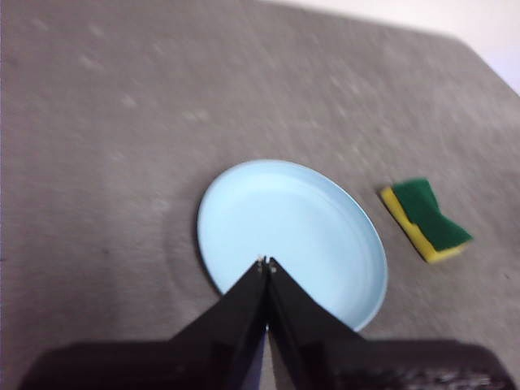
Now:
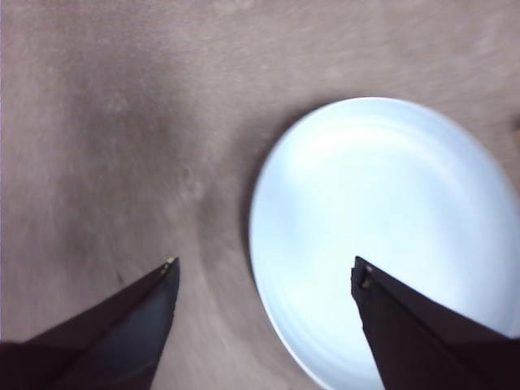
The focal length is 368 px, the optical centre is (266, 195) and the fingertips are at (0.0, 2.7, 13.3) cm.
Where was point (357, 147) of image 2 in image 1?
[271, 190]
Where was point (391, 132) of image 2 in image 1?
[294, 184]
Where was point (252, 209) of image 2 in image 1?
[199, 218]
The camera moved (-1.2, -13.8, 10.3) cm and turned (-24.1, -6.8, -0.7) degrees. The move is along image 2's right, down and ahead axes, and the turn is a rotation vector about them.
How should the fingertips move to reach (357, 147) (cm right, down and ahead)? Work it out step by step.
Same point in image 1: (271, 190)
Lens distortion: small
With the camera's turn undone = (271, 190) rotated by (24.1, 6.8, 0.7) degrees = (320, 24)
Parallax in y = 24 − 147 = -123 px
Pixels from centre = 24 − 195 = -171 px
Depth = (focal length × move down − pixels from centre × move ahead) / parallax = (368 × (-13.8) − (-171) × 10.3) / (-123) = (-5078.4 − (-1761.3)) / (-123) = -3317.1 / (-123) = 27.0 cm
Right of the camera = (x − centre x) × depth / focal length = (357 − 266) × 27.0 / 368 = 6.7 cm
Down from the camera = (y − centre y) × depth / focal length = (147 − 195) × 27.0 / 368 = -3.5 cm
Offset = (right, down, depth) − fingertips = (6.7, -3.5, 27.0) − (0.0, 2.7, 13.3) = (6.7, -6.2, 13.7) cm
Between the fingers? no
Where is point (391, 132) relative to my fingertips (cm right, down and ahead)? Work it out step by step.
Same point in image 1: (294, 184)
Lens distortion: small
With the camera's turn undone = (294, 184) rotated by (24.1, 6.8, 0.7) degrees = (346, 16)
Parallax in y = 16 − 132 = -116 px
Pixels from centre = 16 − 195 = -179 px
Depth = (focal length × move down − pixels from centre × move ahead) / parallax = (368 × (-13.8) − (-179) × 10.3) / (-116) = (-5078.4 − (-1843.7)) / (-116) = -3234.7 / (-116) = 27.9 cm
Right of the camera = (x − centre x) × depth / focal length = (391 − 266) × 27.9 / 368 = 9.5 cm
Down from the camera = (y − centre y) × depth / focal length = (132 − 195) × 27.9 / 368 = -4.8 cm
Offset = (right, down, depth) − fingertips = (9.5, -4.8, 27.9) − (0.0, 2.7, 13.3) = (9.5, -7.5, 14.6) cm
Between the fingers? no
